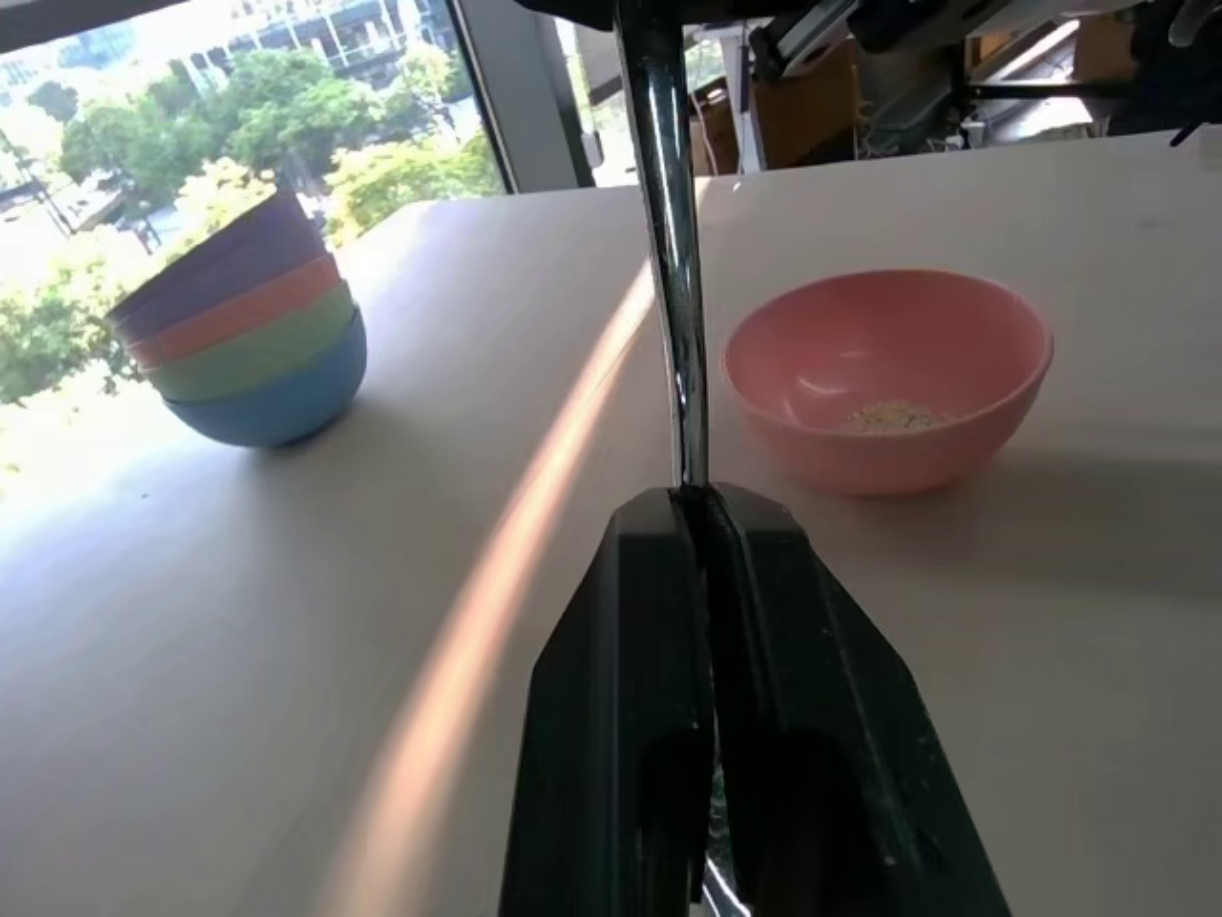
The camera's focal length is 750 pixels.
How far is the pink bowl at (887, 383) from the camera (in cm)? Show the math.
Physical span ≈ 12.5 cm
Edges: (732, 383), (1041, 383)
Apparent span = 1041 - 732 = 309 px
Depth = focal length * physical span / apparent span = 750 * 12.5 / 309 = 30.3 cm
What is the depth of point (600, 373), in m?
0.41
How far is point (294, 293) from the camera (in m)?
0.41
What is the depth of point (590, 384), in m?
0.41
